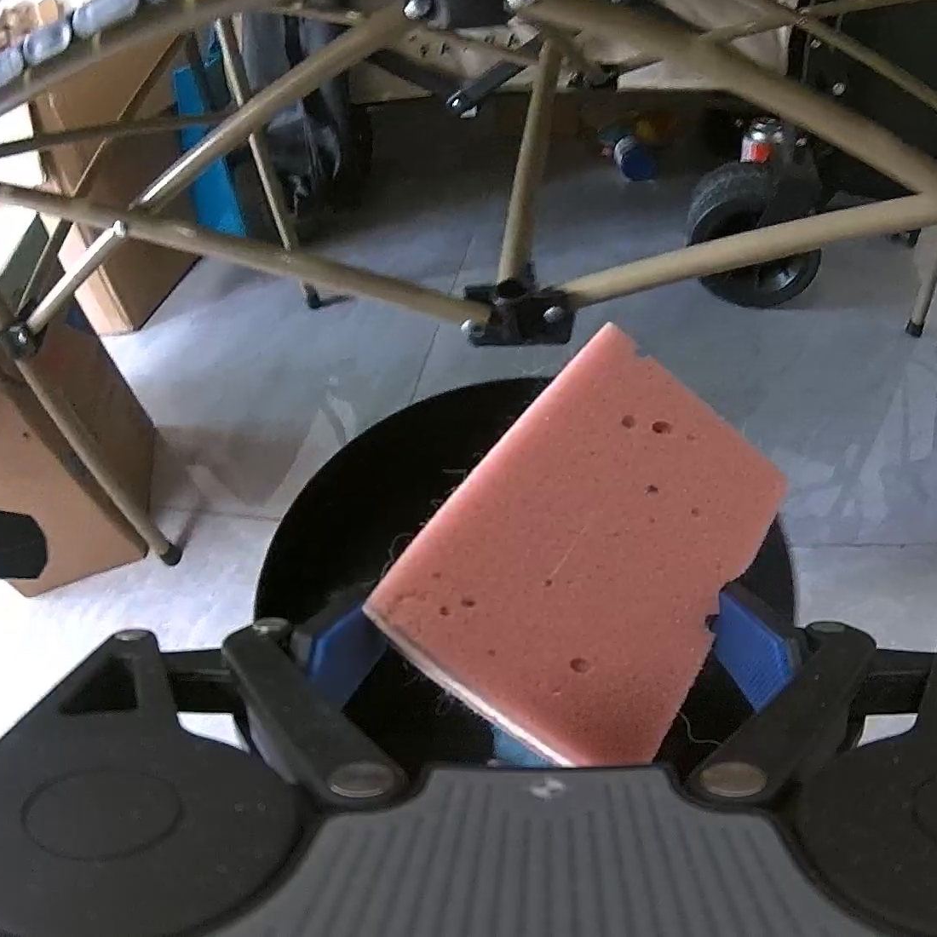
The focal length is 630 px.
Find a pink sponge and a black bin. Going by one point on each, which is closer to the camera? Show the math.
Pink sponge: pixel (592, 563), depth ≈ 12.6 cm
Black bin: pixel (311, 537), depth ≈ 27.2 cm
Depths: 12.6 < 27.2
Answer: pink sponge
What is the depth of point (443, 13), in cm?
17.6
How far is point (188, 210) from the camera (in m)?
0.92
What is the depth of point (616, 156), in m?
1.03
